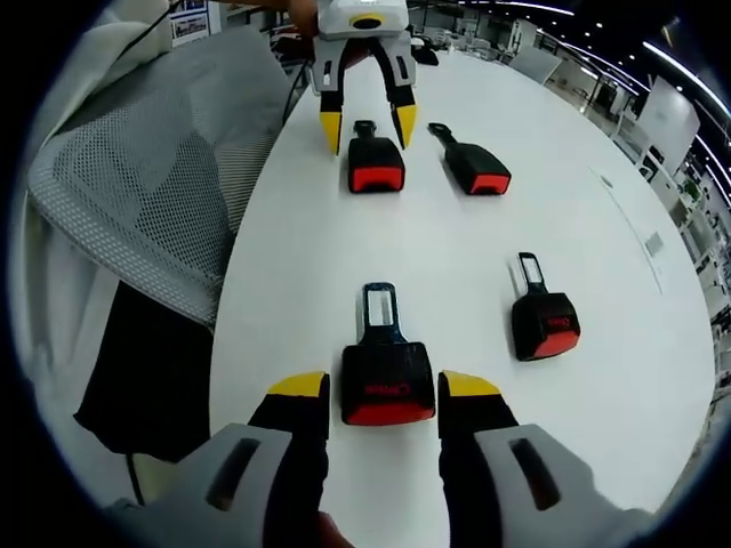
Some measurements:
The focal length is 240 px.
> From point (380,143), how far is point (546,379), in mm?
about 260 mm
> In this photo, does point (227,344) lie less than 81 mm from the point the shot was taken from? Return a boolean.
false
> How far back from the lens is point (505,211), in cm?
about 22.7 cm
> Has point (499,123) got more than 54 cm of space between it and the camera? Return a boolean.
false
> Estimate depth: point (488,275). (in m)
about 0.184 m
